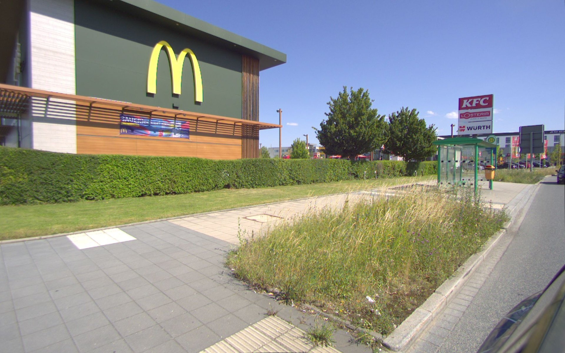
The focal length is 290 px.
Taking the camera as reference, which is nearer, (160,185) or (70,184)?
(70,184)

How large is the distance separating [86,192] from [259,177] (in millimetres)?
7167

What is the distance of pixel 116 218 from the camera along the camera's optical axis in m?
6.81

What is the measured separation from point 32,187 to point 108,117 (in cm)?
731

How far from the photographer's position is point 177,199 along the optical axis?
1002cm

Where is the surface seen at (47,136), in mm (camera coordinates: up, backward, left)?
(1598, -13159, 10421)

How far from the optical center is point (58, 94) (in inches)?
496

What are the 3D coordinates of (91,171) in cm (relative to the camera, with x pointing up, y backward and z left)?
(5, -932, 596)

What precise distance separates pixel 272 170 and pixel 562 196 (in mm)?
13829

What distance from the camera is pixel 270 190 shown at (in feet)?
42.3

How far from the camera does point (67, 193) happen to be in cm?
899

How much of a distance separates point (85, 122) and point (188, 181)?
6.91 metres

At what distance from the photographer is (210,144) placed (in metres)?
19.1

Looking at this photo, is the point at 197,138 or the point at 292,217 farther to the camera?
the point at 197,138

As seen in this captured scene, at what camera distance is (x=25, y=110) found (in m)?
14.8

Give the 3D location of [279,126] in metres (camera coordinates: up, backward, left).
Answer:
(3.48, -22.69, -0.04)

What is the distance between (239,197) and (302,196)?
7.92 feet

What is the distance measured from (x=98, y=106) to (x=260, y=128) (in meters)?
12.0

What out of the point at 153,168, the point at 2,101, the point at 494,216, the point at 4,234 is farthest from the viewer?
the point at 2,101

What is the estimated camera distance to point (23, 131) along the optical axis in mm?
15834

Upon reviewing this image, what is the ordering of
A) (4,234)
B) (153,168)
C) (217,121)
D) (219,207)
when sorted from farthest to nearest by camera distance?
(217,121) > (153,168) > (219,207) > (4,234)

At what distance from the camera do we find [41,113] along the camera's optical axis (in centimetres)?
1299

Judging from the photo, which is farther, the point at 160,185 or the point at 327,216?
the point at 160,185
